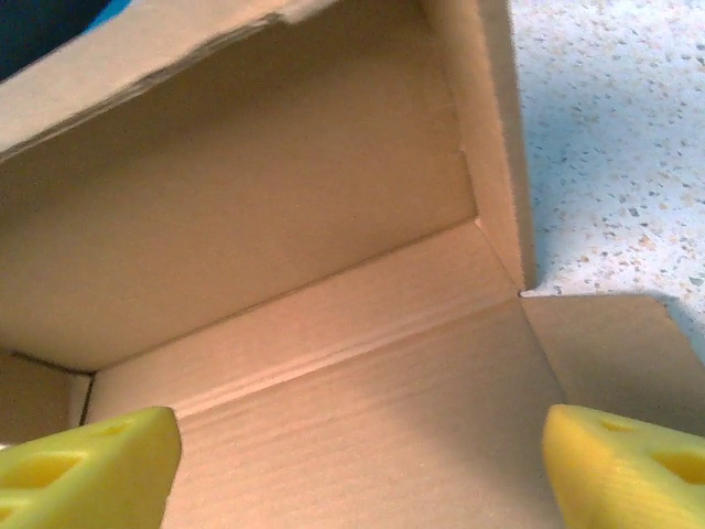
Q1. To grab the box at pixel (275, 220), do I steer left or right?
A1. That's left.

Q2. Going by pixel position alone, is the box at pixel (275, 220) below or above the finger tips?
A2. The box at pixel (275, 220) appears above the finger tips in the picture.

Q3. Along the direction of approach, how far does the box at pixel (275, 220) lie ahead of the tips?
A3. Approximately 11.7 cm.

